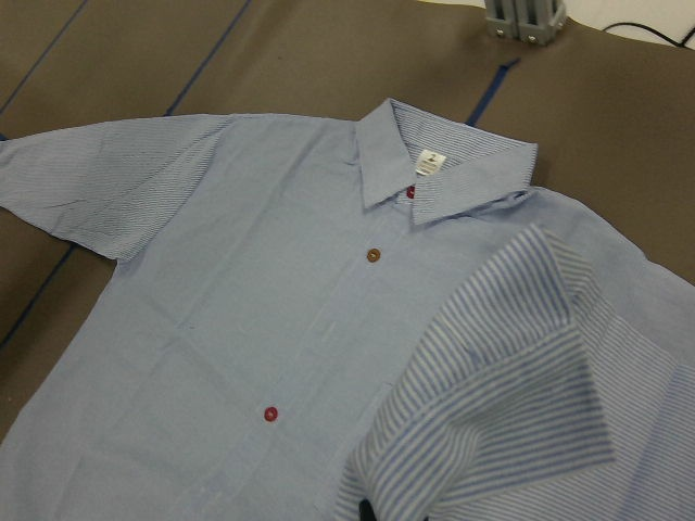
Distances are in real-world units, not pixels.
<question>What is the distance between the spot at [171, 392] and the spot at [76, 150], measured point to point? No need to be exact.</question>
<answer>43 centimetres</answer>
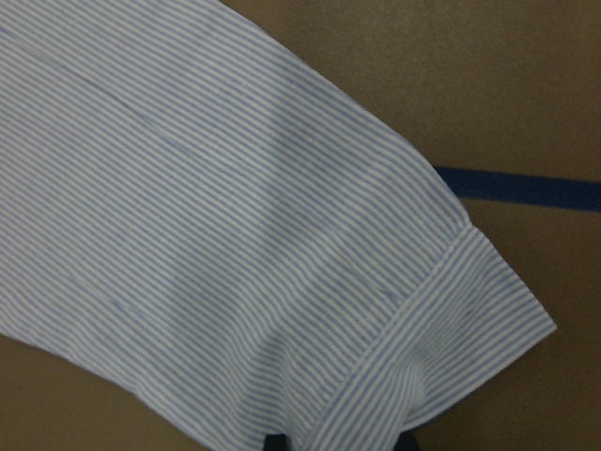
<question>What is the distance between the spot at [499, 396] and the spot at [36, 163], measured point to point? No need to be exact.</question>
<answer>19 centimetres</answer>
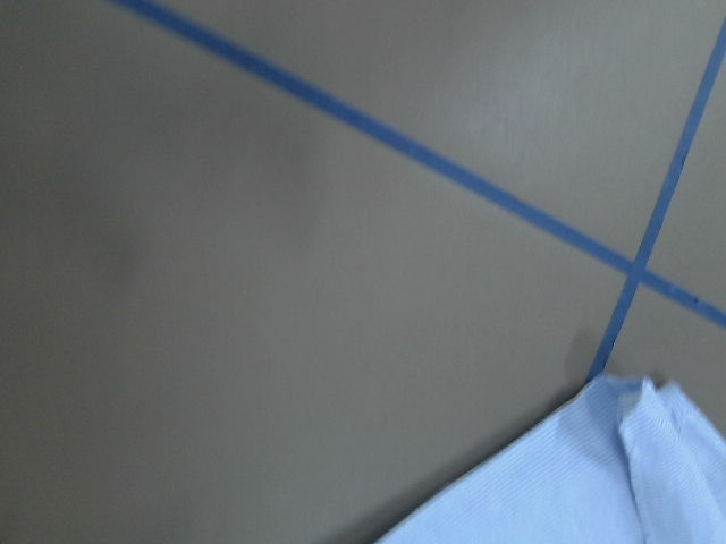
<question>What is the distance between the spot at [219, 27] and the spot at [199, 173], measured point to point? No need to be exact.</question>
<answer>7 centimetres</answer>
